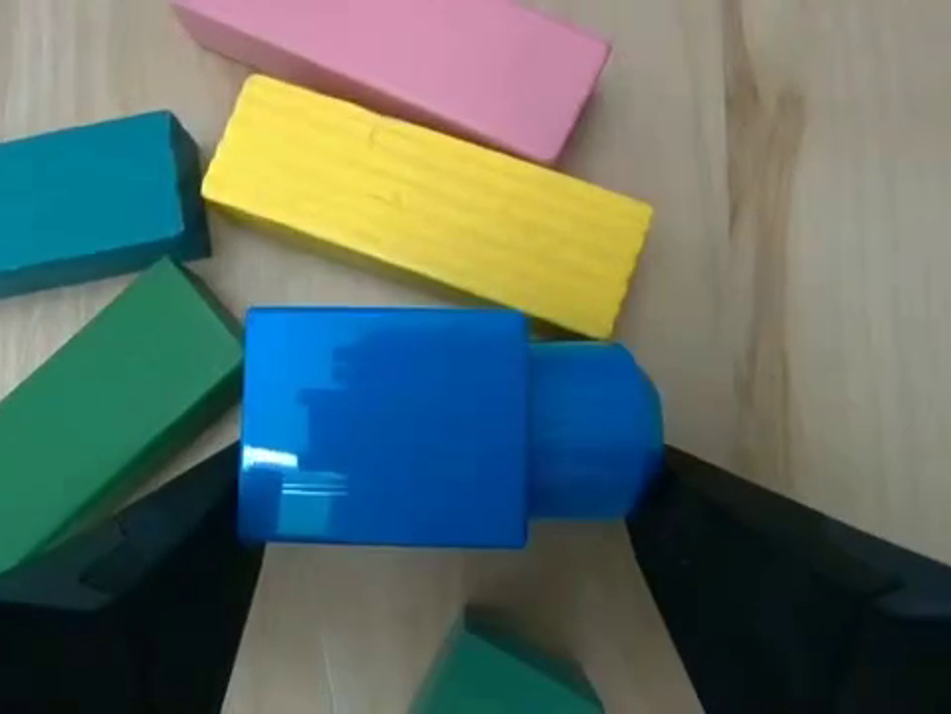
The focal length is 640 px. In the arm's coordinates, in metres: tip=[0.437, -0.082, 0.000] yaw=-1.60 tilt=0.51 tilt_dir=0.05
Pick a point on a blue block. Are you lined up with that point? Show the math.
Blue block: pixel (387, 413)
Where the gripper would land: (445, 475)
Gap right in the image: about -0.009 m
Gap up in the image: about 0.009 m
Image right, in the arm's axes = (cos(yaw), sin(yaw)) = (cos(-1.60), sin(-1.60)) = (-0.029, -1.000)
Image up, in the arm's axes = (-sin(yaw), cos(yaw)) = (1.000, -0.029)
Move = gap right * image right + gap up * image up = -0.009 * (-0.029, -1.000) + 0.009 * (1.000, -0.029) = (0.009, 0.009) m
Target = tip + move = (0.437, -0.082) + (0.009, 0.009) = (0.446, -0.073) m
Length of the move = sqrt(0.009^2 + 0.009^2) = 0.013 m
Lined up (within 0.02 m)? 0.013 < 0.02, so yes
